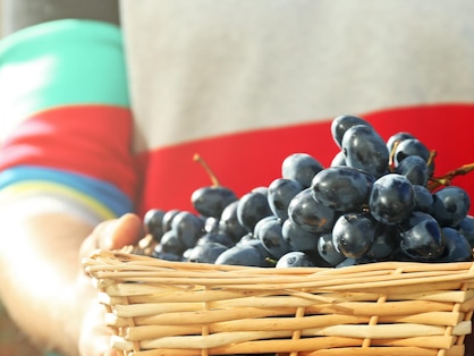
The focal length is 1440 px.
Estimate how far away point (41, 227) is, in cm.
112.2
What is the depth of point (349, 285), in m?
0.836
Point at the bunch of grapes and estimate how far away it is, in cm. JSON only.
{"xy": [331, 210], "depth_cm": 86.0}
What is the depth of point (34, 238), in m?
1.124
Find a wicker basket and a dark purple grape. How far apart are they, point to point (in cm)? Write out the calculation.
Wicker basket: at (289, 329), depth: about 85.6 cm
Dark purple grape: at (343, 188), depth: about 85.2 cm
Offset across the image: about 8.9 cm
Depth offset = 85.6 - 85.2 = 0.4 cm
Straight-line distance = sqrt(offset across the image^2 + depth offset^2) = sqrt(8.9^2 + 0.4^2) = 8.9 cm
